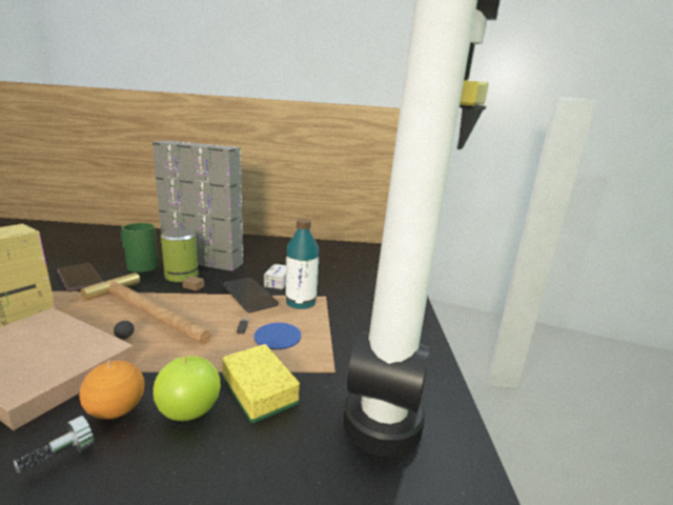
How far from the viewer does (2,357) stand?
21.94 inches

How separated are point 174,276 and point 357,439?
0.596 metres

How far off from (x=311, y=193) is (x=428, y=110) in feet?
2.776

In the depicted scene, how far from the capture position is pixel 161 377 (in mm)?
488

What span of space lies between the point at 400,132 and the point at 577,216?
2525 mm

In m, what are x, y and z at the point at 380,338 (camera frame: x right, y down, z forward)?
(0.052, 0.101, 0.455)

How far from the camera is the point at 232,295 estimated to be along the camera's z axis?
837 millimetres

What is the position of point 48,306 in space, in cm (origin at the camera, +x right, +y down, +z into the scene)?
(-53.0, 10.0, 70.8)

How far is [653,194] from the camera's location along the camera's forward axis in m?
2.284

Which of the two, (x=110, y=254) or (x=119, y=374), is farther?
(x=110, y=254)

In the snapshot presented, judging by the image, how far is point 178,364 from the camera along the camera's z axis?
0.497 m

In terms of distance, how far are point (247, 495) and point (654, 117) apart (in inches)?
109.68

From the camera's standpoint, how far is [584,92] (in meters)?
2.257

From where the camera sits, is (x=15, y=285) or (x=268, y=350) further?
(x=15, y=285)

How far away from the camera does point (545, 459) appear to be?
63.88 inches

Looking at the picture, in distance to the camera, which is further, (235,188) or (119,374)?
(235,188)

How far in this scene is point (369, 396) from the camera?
46.8cm
